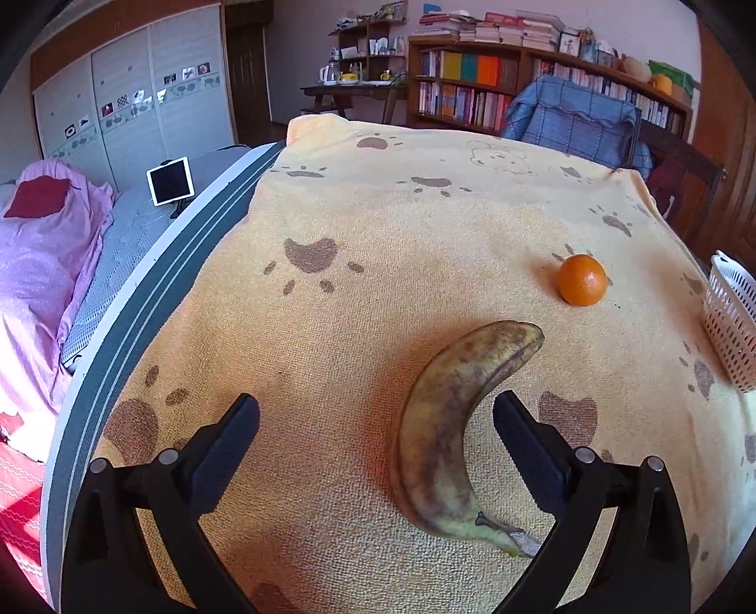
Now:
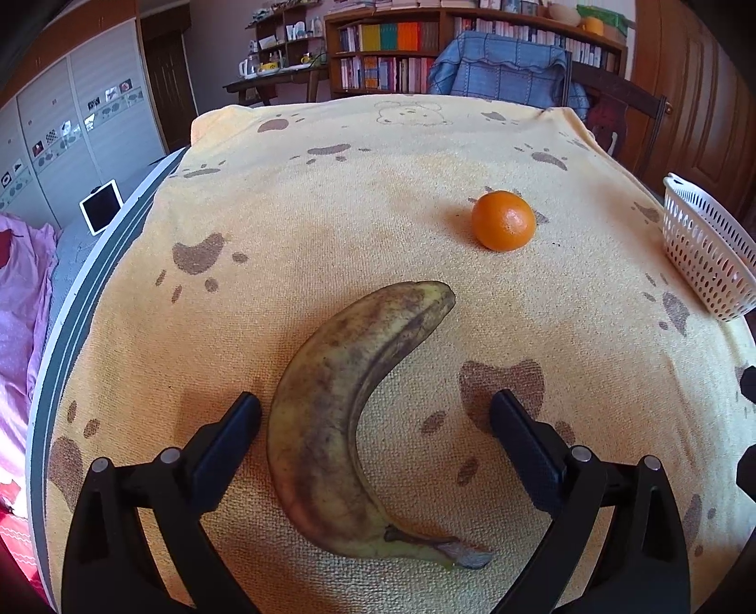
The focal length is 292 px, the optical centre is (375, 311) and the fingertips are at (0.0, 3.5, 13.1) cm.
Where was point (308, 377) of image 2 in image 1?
[442, 383]
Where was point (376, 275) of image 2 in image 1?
[480, 309]
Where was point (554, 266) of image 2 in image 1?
[614, 324]
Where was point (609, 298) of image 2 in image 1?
[652, 358]
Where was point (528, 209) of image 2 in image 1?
[603, 274]
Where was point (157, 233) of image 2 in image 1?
[265, 223]
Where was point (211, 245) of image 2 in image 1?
[324, 249]
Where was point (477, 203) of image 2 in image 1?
[564, 262]
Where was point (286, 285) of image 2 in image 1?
[402, 301]
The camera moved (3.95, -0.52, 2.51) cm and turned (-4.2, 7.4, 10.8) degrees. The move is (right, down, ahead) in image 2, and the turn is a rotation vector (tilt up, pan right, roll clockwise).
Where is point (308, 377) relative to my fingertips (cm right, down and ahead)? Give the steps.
Same point in image 1: (442, 383)
Lens distortion: small
Corrected for the turn = (442, 383) rotated by (4.2, -7.4, -10.8) degrees = (413, 350)
Disparity in x = 413 − 308 = 105 px
Pixels from centre = 413 − 375 = 38 px
Depth = (focal length × move right − pixels from centre × move ahead) ÷ disparity = (292 × 3.95 − 38 × 2.51) ÷ 105 = (1153.4 − 95.38) ÷ 105 = 1058.02 ÷ 105 = 10.1 cm
Right of the camera = (x − centre x) × depth ÷ focal length = (308 − 375) × 10.1 ÷ 292 = -2.3 cm
Down from the camera = (y − centre y) × depth ÷ focal length = (377 − 311) × 10.1 ÷ 292 = 2.3 cm
Offset = (right, down, depth) − fingertips = (-2.3, 2.3, 10.1) − (0.0, 3.5, 13.1) = (-2.3, -1.2, -3.0) cm
Between the fingers? no
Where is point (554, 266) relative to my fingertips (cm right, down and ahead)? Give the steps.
Same point in image 1: (614, 324)
Lens distortion: too large to triangulate
Depth ≈ 16.2 cm
Right of the camera ≈ 11.6 cm
Down from the camera ≈ -2.9 cm
Offset = (right, down, depth) − fingertips = (11.6, -2.9, 16.2) − (0.0, 3.5, 13.1) = (11.6, -6.4, 3.1) cm
Between the fingers? no
